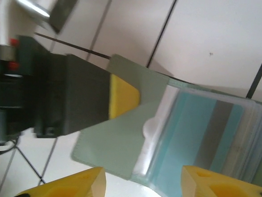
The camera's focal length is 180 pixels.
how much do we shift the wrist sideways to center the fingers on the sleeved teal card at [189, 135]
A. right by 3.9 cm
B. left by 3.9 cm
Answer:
A.
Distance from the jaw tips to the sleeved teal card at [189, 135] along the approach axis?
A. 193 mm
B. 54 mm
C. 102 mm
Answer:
B.
